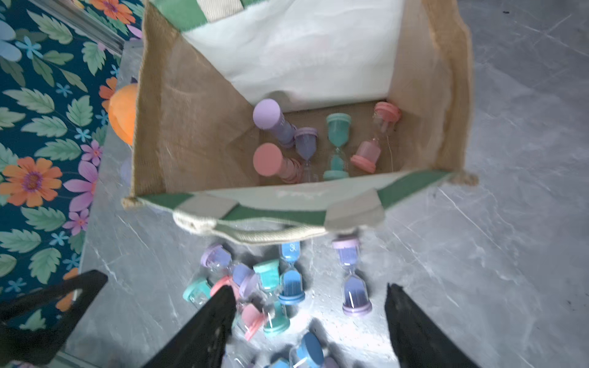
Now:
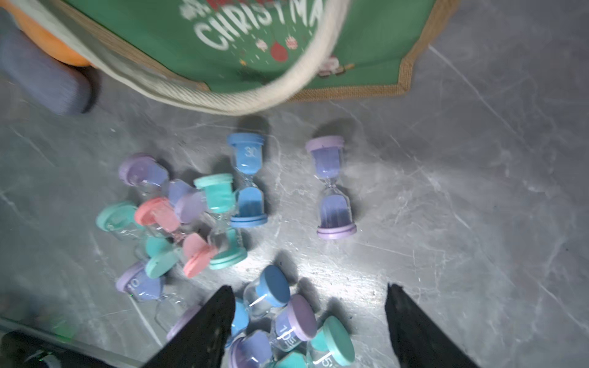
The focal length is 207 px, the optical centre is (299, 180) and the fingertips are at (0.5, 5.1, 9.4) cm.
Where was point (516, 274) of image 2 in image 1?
[500, 347]
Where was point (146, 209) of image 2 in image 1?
[219, 287]
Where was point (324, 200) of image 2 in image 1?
[346, 283]
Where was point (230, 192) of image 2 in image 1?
[277, 274]
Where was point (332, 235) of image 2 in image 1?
[354, 313]
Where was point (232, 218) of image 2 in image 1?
[279, 295]
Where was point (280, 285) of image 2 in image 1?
[316, 350]
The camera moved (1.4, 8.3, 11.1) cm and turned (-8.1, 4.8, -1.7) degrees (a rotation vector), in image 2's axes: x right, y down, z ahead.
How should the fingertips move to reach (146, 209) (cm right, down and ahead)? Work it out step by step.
Match in image 1: (219, 287)
Lens distortion: small
Corrected for the turn = (219, 287) rotated by (8.1, -4.8, 1.7) degrees = (201, 253)
Shift in x = 201 - 146 = 55 px
Pixels from centre = 201 - 299 = -98 px
Depth = (focal length * move right - pixels from centre * move ahead) / shift = (207 * 1.4 - (-98) * 11.1) / 55 = (289.8 - (-1087.8)) / 55 = 1377.6 / 55 = 25.0 cm
Right of the camera ~ -18.6 cm
Down from the camera ~ 3.3 cm
From the fingertips = (right, down, depth) - fingertips = (-18.6, 3.3, 25.0) - (0.5, 5.1, 9.4) = (-19.1, -1.8, 15.6) cm
Between the fingers? no
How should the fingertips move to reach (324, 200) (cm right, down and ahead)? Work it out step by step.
Match in image 1: (346, 283)
Lens distortion: small, but non-square pixels can throw off triangulation
Estimated depth ~ 24.5 cm
Right of the camera ~ 3.0 cm
Down from the camera ~ 2.2 cm
From the fingertips = (right, down, depth) - fingertips = (3.0, 2.2, 24.5) - (0.5, 5.1, 9.4) = (2.5, -2.9, 15.1) cm
Between the fingers? no
